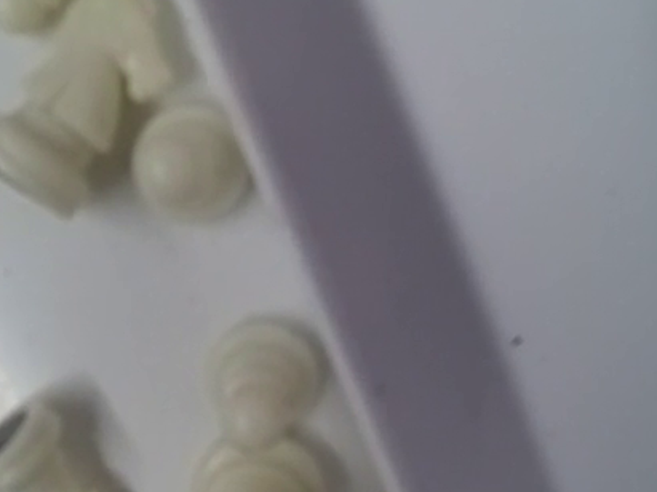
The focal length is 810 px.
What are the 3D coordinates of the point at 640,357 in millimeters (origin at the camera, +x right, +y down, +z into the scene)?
(46, 16, 116)

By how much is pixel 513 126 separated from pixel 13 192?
70 millimetres

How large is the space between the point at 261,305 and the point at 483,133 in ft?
0.13

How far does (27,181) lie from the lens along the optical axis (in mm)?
99

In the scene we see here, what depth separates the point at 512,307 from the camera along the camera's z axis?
0.374ft

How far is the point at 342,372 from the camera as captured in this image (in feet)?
0.37

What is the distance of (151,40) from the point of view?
106mm

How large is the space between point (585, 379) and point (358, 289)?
3.6 cm

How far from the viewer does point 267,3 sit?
10.8 cm

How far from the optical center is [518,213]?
11.2cm

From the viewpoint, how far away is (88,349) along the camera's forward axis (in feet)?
0.37

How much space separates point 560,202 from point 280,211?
0.128 ft

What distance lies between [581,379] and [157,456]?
63 mm

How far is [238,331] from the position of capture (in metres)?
0.11

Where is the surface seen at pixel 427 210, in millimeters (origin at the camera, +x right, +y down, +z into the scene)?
(14, -5, 112)

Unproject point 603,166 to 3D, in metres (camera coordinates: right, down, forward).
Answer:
(0.039, -0.011, 0.112)

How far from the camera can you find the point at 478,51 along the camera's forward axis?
10.9 centimetres
